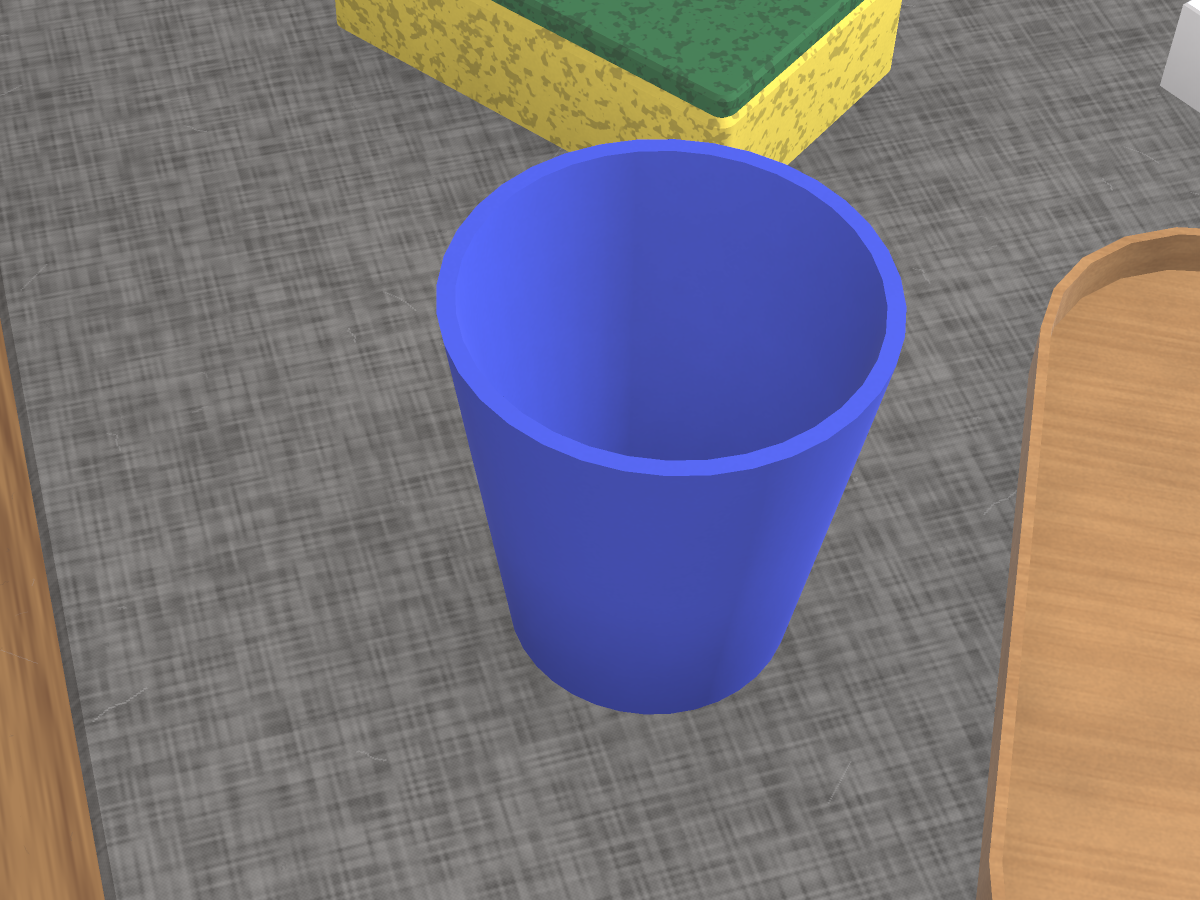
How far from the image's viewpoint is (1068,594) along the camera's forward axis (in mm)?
402

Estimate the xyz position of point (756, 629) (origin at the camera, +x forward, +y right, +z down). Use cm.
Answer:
(37.0, 2.7, 3.1)

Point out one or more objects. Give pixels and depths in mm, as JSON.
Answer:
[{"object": "cup", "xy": [668, 363], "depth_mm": 394}]

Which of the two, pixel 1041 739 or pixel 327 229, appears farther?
pixel 327 229

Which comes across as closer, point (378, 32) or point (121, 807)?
point (121, 807)

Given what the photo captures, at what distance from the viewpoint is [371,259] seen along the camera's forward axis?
458mm

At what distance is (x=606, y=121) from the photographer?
1.523ft

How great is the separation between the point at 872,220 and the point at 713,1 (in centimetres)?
5.8

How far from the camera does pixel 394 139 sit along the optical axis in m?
0.483

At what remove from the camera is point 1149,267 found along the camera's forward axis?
45.6 cm

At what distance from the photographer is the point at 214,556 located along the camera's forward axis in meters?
0.406

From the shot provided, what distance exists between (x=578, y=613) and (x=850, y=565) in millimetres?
70

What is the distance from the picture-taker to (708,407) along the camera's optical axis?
0.399 metres

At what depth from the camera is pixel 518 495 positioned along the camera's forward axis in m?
0.341

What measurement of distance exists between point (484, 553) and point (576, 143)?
111 millimetres

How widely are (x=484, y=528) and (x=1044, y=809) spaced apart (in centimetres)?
11.6

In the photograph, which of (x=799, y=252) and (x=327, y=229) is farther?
(x=327, y=229)

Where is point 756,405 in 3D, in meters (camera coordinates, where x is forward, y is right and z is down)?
(0.392, 0.028, -0.008)
